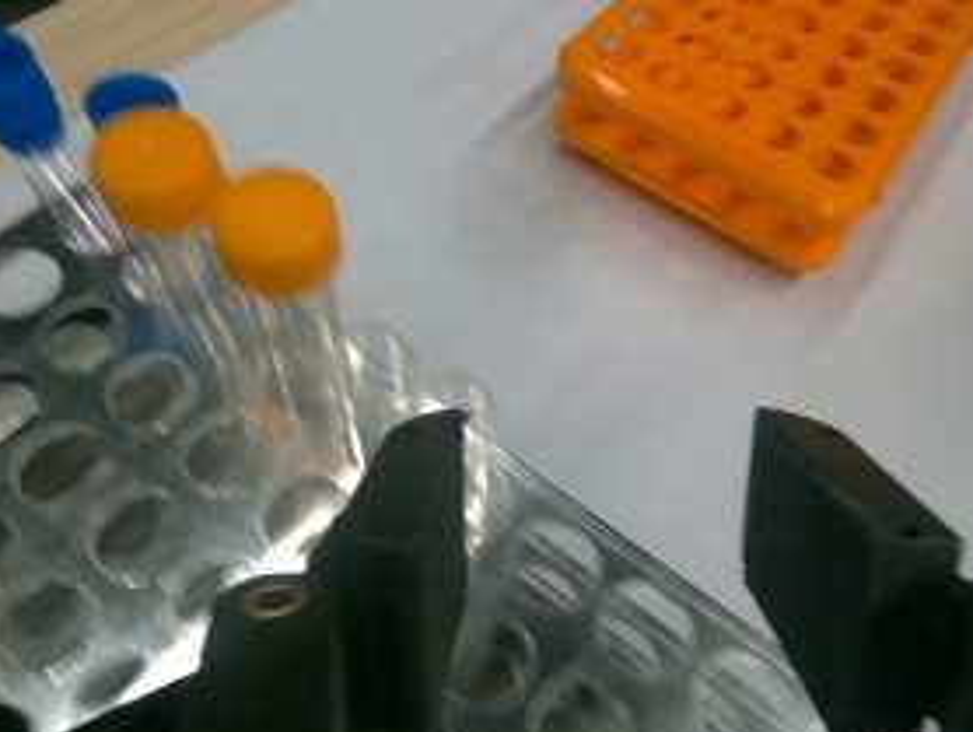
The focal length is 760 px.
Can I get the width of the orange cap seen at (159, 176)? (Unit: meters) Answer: roughly 0.020 metres
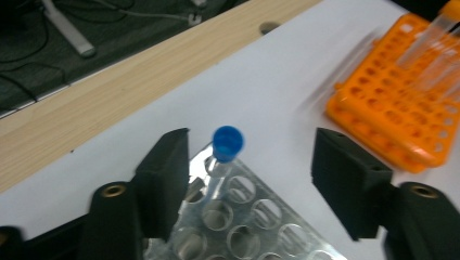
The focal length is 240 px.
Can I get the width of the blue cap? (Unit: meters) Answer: roughly 0.015 metres
